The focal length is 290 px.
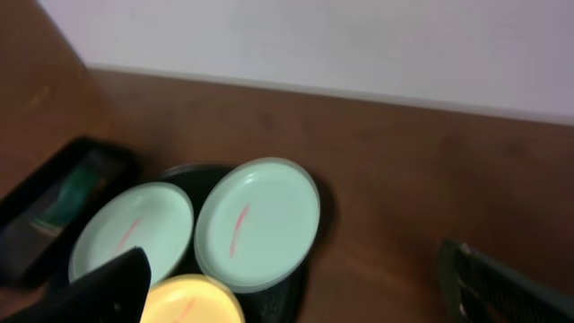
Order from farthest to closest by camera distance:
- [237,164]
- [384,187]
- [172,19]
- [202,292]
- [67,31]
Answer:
[67,31], [172,19], [237,164], [384,187], [202,292]

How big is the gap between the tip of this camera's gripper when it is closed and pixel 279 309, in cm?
29.2

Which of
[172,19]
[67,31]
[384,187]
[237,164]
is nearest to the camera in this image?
[384,187]

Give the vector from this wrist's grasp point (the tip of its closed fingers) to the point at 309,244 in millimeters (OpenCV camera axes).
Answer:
(32, 69, 265)

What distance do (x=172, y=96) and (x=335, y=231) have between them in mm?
543

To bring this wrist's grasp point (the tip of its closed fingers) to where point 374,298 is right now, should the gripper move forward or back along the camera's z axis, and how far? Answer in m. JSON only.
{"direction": "forward", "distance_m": 0.250}

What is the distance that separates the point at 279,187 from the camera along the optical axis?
0.443 meters

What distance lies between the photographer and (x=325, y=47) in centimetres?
54.2

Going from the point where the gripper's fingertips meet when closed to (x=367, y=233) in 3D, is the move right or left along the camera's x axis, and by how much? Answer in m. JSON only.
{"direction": "right", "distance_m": 0.115}

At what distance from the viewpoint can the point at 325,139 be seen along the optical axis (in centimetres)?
53.6

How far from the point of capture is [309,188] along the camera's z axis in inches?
16.26

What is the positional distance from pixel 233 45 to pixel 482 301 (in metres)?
0.634

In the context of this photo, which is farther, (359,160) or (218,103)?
(218,103)

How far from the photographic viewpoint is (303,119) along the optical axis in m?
0.584

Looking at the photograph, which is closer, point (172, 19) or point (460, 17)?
point (460, 17)

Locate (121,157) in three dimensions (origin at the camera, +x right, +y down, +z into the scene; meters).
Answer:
(-0.337, -0.006, 0.599)

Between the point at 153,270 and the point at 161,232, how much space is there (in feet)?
0.200

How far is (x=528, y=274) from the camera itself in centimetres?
33.3

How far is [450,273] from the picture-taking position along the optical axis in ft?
0.285

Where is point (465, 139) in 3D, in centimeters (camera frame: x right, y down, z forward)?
(30.1, -3.5, 48.2)

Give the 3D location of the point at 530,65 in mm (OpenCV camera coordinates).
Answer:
(370, -143, 434)

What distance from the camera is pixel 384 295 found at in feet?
1.132

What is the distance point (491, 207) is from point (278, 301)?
0.312 meters

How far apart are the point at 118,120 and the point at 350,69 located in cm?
55.2

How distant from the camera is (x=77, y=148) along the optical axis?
59.2 cm

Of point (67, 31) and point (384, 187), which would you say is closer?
point (384, 187)

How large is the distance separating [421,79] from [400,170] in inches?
7.07
